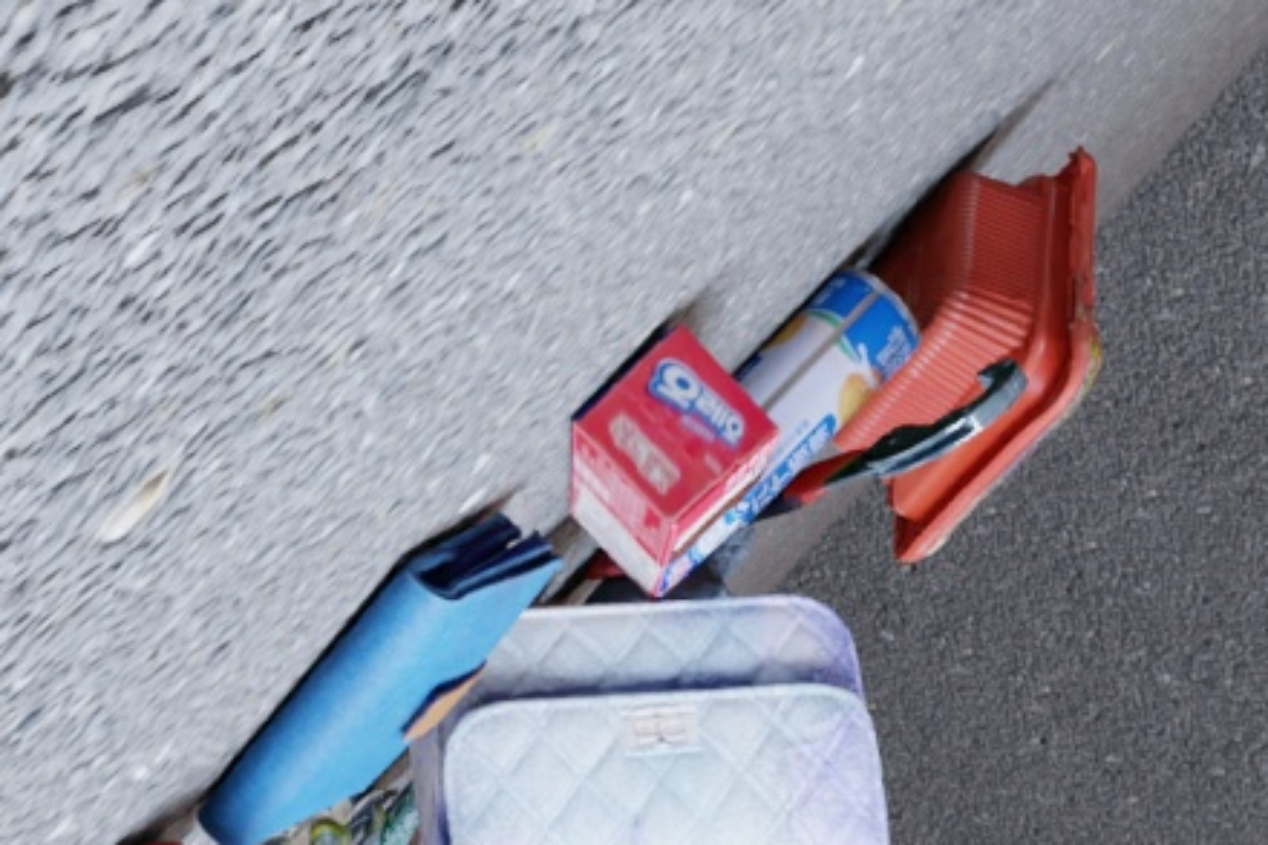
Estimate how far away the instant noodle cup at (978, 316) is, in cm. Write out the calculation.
Edges: (981, 172), (905, 564)
True size ≈ 20.0 cm
Size in pixels = √((981 − 905)² + (564 − 172)²) = 399 px
Focal length ≈ 2640 px
Depth = focal length × true size ÷ size in pixels = 2640 × 20.0 ÷ 399 = 132.3 cm
